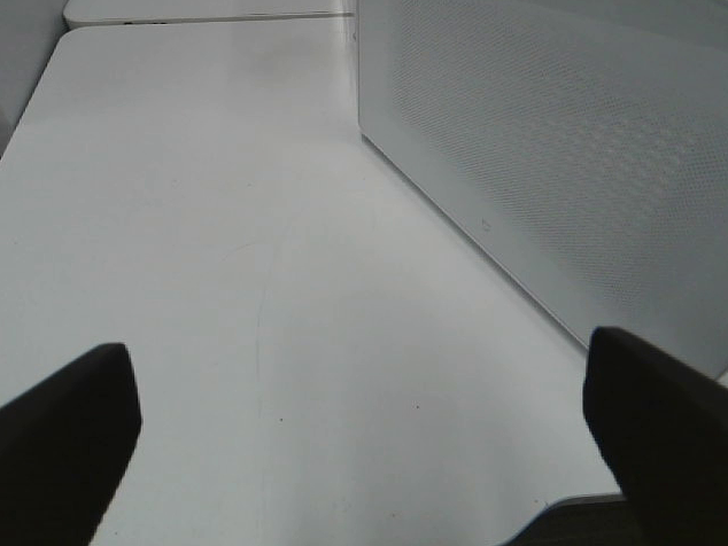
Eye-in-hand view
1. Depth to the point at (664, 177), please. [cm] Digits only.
28.1
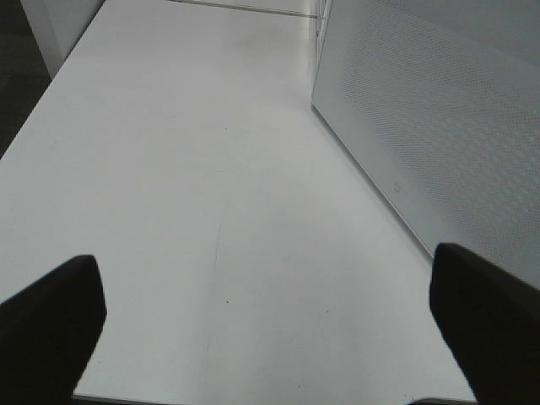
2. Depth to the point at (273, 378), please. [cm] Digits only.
34.4
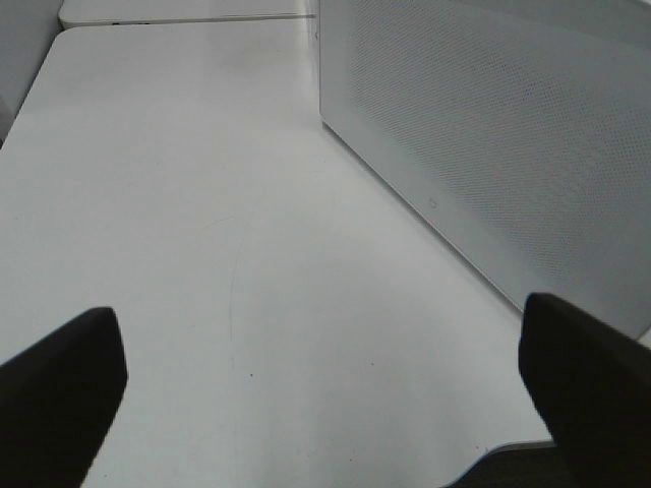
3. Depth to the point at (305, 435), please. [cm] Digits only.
34.8
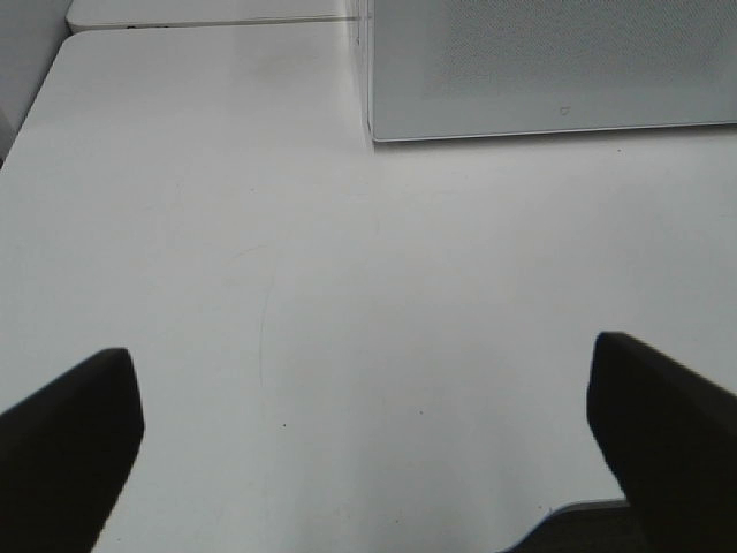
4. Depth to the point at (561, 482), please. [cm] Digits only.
35.2
